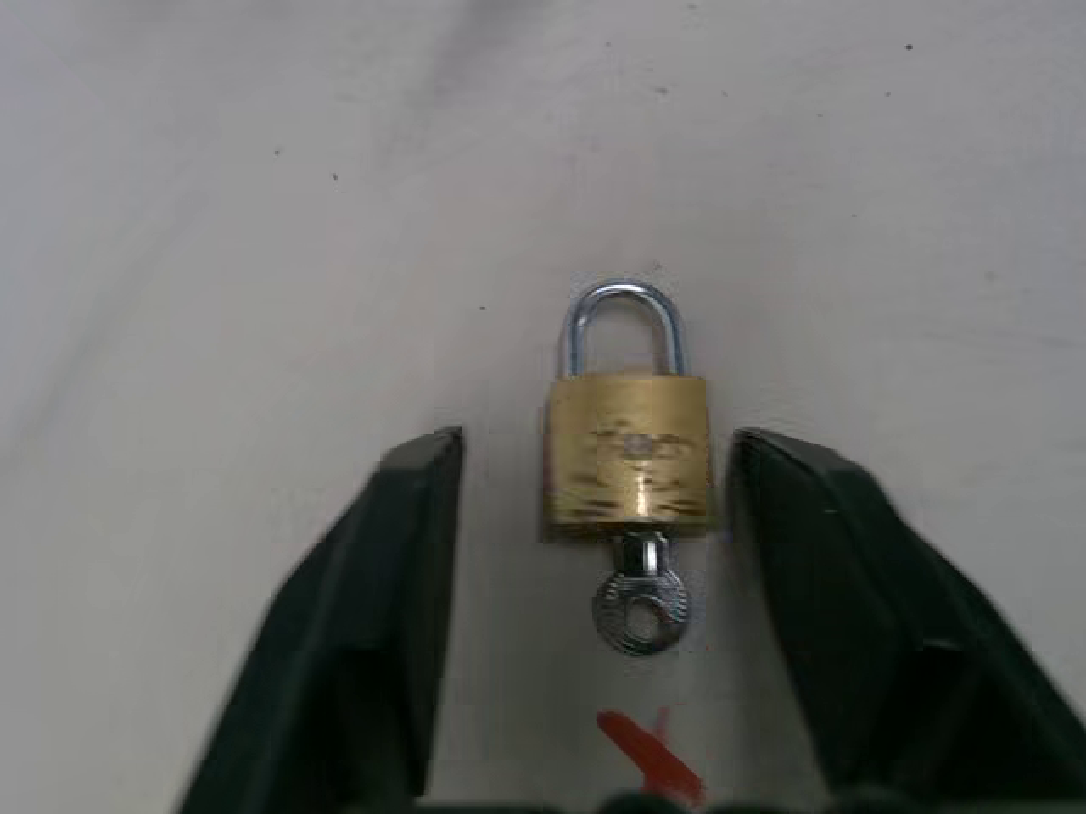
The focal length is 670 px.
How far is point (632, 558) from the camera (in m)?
0.10
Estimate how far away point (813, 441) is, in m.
0.10
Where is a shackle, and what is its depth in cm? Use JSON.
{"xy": [632, 289], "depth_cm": 10.7}
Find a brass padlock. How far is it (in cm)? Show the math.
Pixel: (628, 433)
Endpoints: (550, 407), (706, 407)
Apparent size = 706 - 550 = 156 px
Real size: about 2.2 cm
Distance from the camera = focal length * real size / apparent size = 670 * 2.2 / 156 = 9.4 cm
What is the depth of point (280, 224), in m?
0.12
